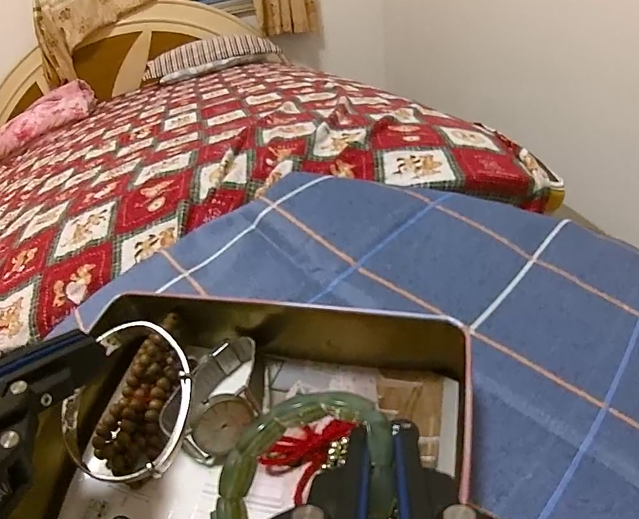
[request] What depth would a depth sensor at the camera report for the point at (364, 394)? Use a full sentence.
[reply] The estimated depth of the point at (364, 394) from the camera is 18.7 cm.
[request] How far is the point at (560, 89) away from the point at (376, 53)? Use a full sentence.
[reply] The direct distance between the point at (560, 89) and the point at (376, 53) works out to 134.8 cm.
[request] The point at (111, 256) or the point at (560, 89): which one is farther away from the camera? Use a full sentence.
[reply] Between the point at (111, 256) and the point at (560, 89), the one lying at greater depth is the point at (560, 89).
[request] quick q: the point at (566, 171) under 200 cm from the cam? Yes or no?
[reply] yes
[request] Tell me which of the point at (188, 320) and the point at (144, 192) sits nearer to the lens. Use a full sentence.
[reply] Of the point at (188, 320) and the point at (144, 192), nearest the camera position is the point at (188, 320).
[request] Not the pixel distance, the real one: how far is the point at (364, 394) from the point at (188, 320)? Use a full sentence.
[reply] A straight line from the point at (364, 394) to the point at (188, 320) would be 10.5 cm long.
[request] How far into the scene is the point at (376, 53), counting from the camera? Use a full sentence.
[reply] From the look of it, the point at (376, 53) is 218.1 cm from the camera.
